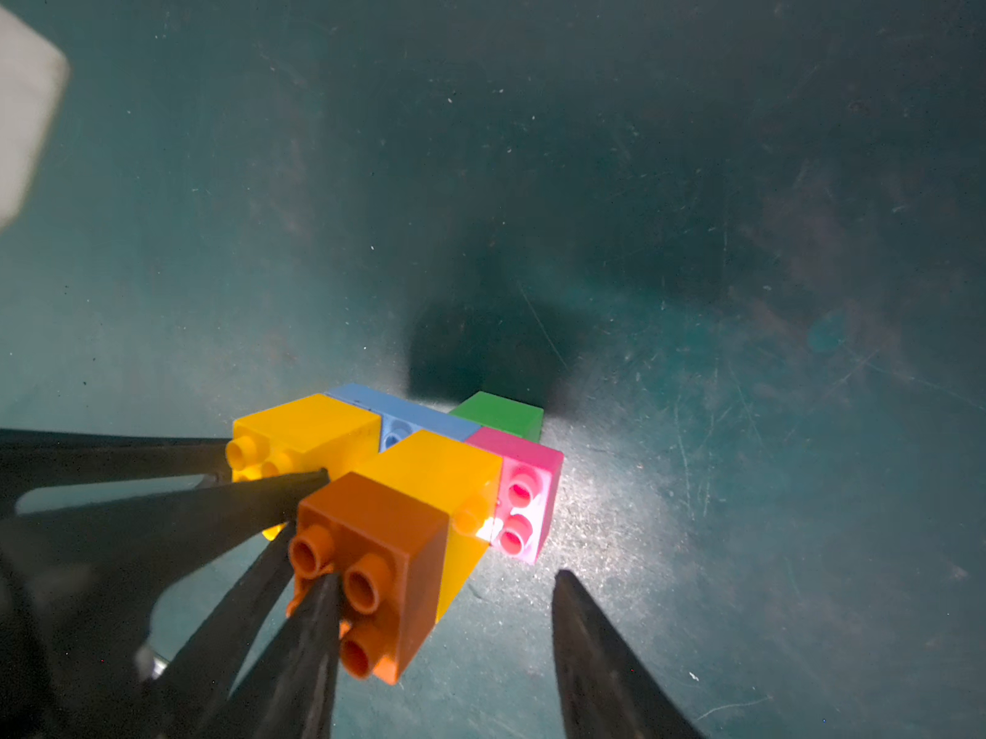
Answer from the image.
Before approaching the yellow cube located at (433, 468), the arm must first move 0.00 m left and 0.01 m up.
Looking down the gripper's axis, the fingertips are behind the yellow cube located at (433, 468) by 0.03 m.
Right now, the pink brick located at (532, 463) is 0.05 m from the gripper tips.
